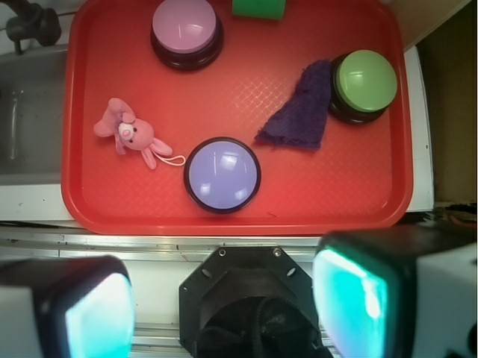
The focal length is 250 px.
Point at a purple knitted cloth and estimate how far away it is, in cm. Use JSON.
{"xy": [299, 115], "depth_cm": 27.4}
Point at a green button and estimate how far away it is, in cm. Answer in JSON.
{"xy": [363, 80], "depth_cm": 26.7}
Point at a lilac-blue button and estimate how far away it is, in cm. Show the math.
Location: (221, 173)
Endpoints: (184, 175), (260, 175)
Span in pixels = 260 − 184 = 76 px
Physical span ≈ 8.0 cm
Distance = focal length × physical span / span in pixels = 250 × 8.0 / 76 = 26.3 cm
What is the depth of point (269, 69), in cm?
29.2
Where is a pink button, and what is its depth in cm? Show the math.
Location: (186, 29)
Endpoints: (152, 26), (215, 26)
Span in pixels = 215 − 152 = 63 px
Physical span ≈ 7.0 cm
Distance = focal length × physical span / span in pixels = 250 × 7.0 / 63 = 27.8 cm
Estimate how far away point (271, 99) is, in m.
0.291
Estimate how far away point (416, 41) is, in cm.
28.5
